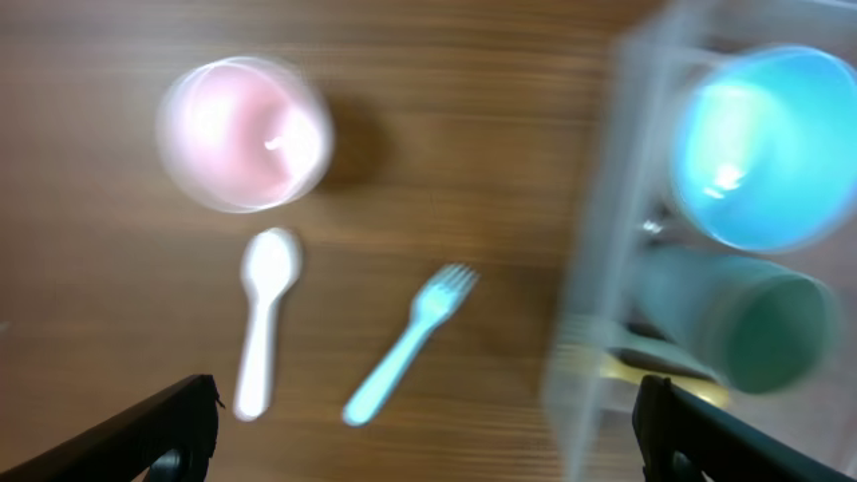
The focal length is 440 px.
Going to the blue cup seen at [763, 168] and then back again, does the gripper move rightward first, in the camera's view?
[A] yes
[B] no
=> [A]
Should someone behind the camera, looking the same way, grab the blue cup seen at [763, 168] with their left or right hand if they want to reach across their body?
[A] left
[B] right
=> [A]
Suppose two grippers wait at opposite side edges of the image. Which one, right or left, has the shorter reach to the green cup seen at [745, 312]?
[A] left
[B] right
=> [B]
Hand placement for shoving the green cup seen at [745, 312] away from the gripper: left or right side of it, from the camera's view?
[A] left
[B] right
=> [A]
